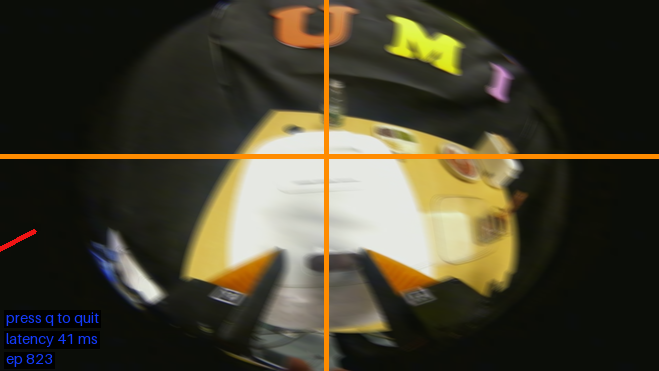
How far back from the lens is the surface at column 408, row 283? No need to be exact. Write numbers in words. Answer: eight centimetres
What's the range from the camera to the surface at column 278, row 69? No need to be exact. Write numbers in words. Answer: forty-eight centimetres
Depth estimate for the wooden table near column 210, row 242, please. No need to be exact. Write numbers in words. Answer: twenty-nine centimetres
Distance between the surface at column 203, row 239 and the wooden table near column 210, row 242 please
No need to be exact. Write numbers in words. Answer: three centimetres
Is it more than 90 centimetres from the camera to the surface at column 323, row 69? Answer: no
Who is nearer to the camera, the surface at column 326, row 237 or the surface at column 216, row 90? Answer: the surface at column 326, row 237
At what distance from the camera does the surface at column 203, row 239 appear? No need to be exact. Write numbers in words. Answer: twenty-nine centimetres
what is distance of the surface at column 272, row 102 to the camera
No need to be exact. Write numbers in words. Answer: sixty-three centimetres
